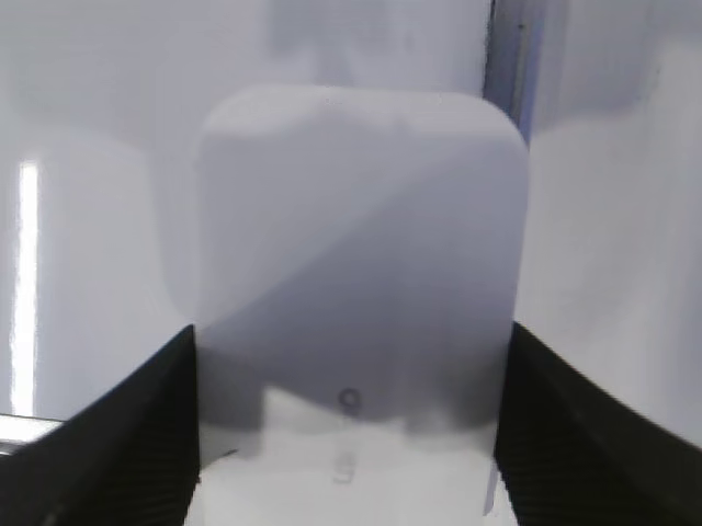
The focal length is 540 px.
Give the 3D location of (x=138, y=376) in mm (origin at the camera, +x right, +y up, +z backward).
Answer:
(-37, -23, -93)

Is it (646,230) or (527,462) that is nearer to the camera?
(527,462)

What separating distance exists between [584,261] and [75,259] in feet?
0.656

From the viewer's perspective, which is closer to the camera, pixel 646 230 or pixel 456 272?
pixel 456 272

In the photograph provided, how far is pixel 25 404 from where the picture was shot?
0.728 feet

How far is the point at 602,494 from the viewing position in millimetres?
70

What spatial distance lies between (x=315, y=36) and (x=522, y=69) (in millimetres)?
76

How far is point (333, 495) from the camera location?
112 mm

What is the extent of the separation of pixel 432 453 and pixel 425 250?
4.3cm

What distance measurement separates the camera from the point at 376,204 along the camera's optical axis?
0.099 m

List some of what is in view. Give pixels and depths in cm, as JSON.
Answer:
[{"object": "eraser", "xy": [357, 275], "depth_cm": 10.2}]

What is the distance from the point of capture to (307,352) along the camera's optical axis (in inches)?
4.11

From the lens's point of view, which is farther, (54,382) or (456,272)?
(54,382)

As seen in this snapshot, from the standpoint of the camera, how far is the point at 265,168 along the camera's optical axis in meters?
0.097

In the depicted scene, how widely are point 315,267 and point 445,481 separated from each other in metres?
0.053

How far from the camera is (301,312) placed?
10.3cm

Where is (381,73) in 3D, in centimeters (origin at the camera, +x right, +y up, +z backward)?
(1.0, 6.2, -19.8)

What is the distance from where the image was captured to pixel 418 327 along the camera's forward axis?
104 mm
